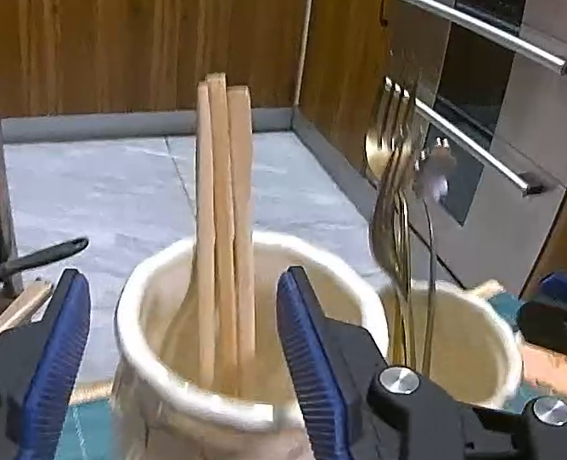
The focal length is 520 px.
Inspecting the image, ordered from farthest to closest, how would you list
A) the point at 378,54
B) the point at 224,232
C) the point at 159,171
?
the point at 159,171
the point at 378,54
the point at 224,232

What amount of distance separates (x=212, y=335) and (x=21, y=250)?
1.07 meters

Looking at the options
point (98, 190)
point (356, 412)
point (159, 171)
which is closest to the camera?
point (356, 412)

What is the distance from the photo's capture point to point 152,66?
1.48 meters

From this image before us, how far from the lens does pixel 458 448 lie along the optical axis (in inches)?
2.80

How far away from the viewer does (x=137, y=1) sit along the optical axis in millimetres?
1338

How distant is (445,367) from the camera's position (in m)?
0.24

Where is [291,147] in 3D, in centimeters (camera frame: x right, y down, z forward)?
(2.8, -26.9, 170.0)

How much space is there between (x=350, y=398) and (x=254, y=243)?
110 millimetres

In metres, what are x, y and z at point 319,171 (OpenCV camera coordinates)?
(0.112, -0.176, 1.599)

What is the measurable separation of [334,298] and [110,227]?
113.0 cm

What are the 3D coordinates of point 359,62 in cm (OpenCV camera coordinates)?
(21.0, -43.0, 131.7)

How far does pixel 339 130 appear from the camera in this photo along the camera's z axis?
58.21 inches

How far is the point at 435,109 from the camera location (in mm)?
1061

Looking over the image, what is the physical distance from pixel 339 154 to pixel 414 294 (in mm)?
1289

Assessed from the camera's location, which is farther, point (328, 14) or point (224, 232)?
point (328, 14)

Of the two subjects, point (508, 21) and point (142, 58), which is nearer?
point (508, 21)

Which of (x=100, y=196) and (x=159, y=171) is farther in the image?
(x=159, y=171)

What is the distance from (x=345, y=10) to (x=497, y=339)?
128.8 cm

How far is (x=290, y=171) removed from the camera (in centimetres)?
157.4

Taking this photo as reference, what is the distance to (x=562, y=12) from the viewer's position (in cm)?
70.2

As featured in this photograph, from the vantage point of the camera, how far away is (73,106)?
1457 mm

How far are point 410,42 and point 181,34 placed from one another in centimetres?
70.8
